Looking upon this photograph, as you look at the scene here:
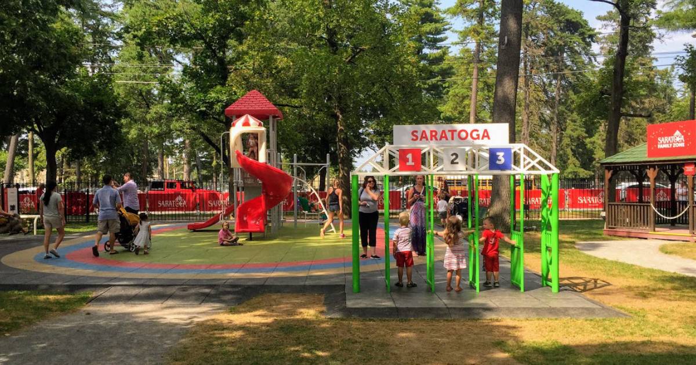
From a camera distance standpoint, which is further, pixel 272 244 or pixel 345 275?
pixel 272 244

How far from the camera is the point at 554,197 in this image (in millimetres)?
8648

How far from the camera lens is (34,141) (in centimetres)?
5266

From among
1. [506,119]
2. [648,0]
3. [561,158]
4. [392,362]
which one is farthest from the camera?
[561,158]

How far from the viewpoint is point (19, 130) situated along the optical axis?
23016mm

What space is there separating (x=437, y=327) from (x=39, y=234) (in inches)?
639

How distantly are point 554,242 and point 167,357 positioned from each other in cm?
586

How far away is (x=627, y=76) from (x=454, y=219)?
27.6 meters

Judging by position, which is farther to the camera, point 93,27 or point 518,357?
point 93,27

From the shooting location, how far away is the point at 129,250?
1383 cm

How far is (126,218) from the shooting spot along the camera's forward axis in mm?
13570

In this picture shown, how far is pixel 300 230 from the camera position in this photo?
1944cm

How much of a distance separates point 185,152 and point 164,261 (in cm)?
4057

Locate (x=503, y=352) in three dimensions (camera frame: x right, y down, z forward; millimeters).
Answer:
(1649, 1806, 5996)

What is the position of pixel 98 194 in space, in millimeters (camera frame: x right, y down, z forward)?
(-5457, 266, 12328)

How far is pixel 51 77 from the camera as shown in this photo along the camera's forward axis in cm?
2302

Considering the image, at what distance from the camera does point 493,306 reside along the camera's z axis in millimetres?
7844

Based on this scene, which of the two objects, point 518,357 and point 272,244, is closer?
point 518,357

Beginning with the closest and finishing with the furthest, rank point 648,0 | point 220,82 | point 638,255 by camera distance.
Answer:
1. point 638,255
2. point 220,82
3. point 648,0

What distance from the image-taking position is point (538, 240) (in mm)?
17141

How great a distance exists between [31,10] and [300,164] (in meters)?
11.5

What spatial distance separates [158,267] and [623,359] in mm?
8682

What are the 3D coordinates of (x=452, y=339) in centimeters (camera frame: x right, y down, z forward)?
(120, 181, 648)
